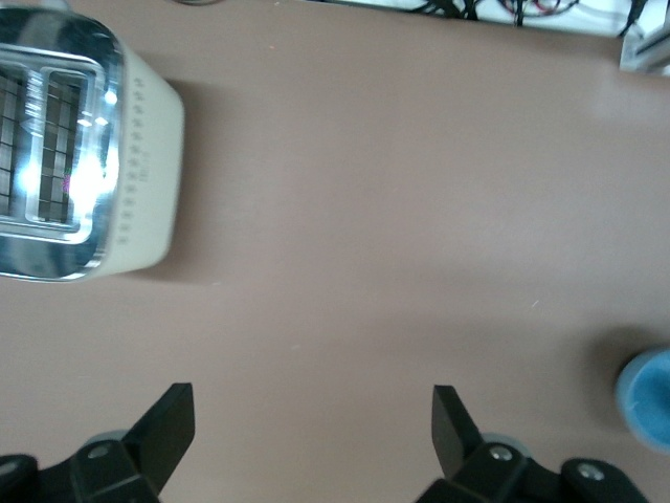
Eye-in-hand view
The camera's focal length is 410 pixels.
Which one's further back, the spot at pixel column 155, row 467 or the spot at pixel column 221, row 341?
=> the spot at pixel column 221, row 341
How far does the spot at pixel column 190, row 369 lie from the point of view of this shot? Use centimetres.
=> around 56.3 cm
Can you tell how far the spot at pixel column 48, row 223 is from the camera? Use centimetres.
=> around 37.7 cm
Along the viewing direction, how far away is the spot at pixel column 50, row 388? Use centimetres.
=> around 55.9 cm
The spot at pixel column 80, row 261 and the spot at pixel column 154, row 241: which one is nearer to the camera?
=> the spot at pixel column 80, row 261
